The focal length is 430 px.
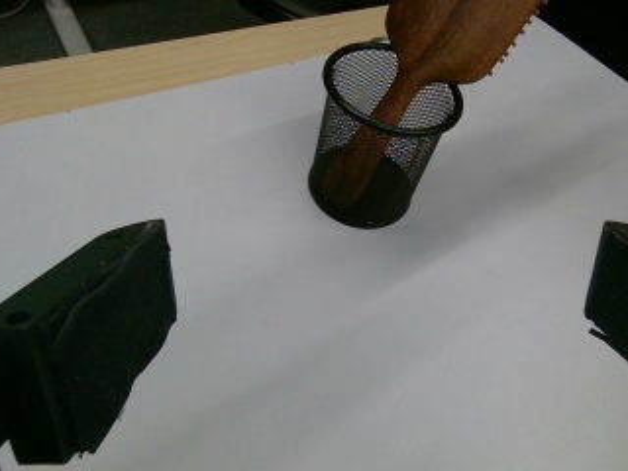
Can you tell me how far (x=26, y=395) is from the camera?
60mm

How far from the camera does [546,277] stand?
0.312m

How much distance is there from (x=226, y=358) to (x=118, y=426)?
0.061 m

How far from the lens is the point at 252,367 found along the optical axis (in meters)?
0.249

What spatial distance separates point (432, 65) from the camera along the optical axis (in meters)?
0.262

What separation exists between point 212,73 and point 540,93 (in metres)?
0.356

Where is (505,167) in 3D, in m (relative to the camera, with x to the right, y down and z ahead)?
(0.176, -0.062, 0.377)

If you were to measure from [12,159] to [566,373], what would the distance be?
40.4 centimetres

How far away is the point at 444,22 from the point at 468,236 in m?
0.155

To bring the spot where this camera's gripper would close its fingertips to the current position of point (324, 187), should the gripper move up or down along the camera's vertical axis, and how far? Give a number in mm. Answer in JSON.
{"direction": "up", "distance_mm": 36}

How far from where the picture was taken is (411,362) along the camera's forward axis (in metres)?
0.262

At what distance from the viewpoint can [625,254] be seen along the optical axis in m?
0.075

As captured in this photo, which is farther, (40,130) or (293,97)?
(293,97)

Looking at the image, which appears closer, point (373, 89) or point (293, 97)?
point (373, 89)

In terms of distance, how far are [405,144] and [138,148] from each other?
20.5 centimetres

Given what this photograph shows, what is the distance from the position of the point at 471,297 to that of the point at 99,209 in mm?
263

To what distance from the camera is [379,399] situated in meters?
0.246

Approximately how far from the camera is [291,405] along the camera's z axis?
239 mm

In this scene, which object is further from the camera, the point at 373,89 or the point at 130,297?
the point at 373,89

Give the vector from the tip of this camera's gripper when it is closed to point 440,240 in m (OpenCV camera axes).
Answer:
(0.077, 0.002, 0.210)

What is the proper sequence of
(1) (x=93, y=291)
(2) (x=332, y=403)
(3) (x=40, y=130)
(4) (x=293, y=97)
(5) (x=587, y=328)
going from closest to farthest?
(1) (x=93, y=291) < (2) (x=332, y=403) < (5) (x=587, y=328) < (3) (x=40, y=130) < (4) (x=293, y=97)

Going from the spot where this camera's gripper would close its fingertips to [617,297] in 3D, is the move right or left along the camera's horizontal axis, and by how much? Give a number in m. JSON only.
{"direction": "right", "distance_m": 0.039}

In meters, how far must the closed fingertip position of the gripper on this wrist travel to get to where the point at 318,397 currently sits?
0.162

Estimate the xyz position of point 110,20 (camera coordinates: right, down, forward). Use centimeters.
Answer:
(-67.6, -72.1, 148.8)

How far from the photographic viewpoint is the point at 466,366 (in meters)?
0.264

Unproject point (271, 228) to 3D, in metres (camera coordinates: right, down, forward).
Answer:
(-0.029, -0.005, 0.306)

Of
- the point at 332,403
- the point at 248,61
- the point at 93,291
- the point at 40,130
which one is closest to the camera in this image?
the point at 93,291
